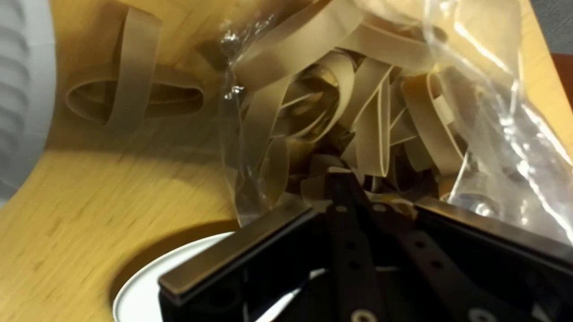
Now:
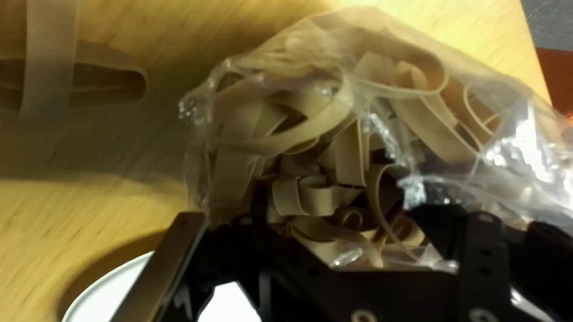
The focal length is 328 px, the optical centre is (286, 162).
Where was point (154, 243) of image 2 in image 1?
[195, 235]
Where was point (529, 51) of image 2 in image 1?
[548, 67]
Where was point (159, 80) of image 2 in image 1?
[212, 95]
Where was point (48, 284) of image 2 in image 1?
[105, 266]
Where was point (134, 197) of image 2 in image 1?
[183, 193]
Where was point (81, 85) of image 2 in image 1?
[151, 99]
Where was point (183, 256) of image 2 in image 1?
on the gripper
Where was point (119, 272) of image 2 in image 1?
[166, 258]
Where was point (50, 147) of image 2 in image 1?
[120, 149]
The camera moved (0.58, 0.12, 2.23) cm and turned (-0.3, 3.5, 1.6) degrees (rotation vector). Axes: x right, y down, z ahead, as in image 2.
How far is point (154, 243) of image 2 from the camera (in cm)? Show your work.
Same point in image 1: (195, 235)
Lens distortion: small
With the camera's turn undone = (195, 235) rotated by (0.3, -3.5, -1.6) degrees = (175, 237)
Parallax in x = 175 - 154 = 21 px
Pixels from centre = 175 - 286 = -111 px
Depth = (focal length * move right - pixels from centre * move ahead) / parallax = (328 * 0.58 - (-111) * 2.23) / 21 = (190.24 - (-247.53)) / 21 = 437.77 / 21 = 20.8 cm
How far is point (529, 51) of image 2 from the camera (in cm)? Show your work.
Same point in image 1: (548, 67)
Lens distortion: small
With the camera's turn undone = (548, 67) rotated by (0.3, -3.5, -1.6) degrees = (514, 63)
Parallax in x = 514 - 529 = -15 px
Pixels from centre = 514 - 286 = 228 px
Depth = (focal length * move right - pixels from centre * move ahead) / parallax = (328 * 0.58 - 228 * 2.23) / (-15) = (190.24 - 508.44) / (-15) = -318.2 / (-15) = 21.2 cm
